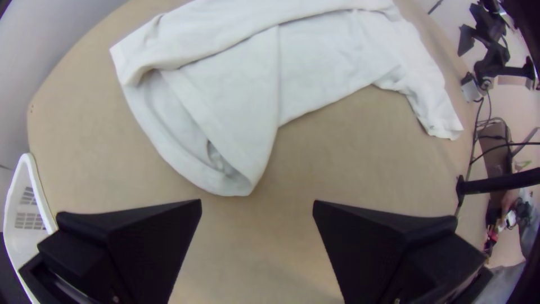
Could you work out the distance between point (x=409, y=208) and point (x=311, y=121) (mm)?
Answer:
Roughly 195 millimetres.
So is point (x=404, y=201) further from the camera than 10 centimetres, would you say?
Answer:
Yes.
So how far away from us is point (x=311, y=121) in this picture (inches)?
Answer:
Roughly 8.5 inches.
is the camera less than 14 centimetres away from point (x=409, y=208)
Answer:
No.
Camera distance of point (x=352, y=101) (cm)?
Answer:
Roughly 22.6 centimetres.
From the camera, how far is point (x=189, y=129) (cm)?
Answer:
Roughly 20.2 centimetres.
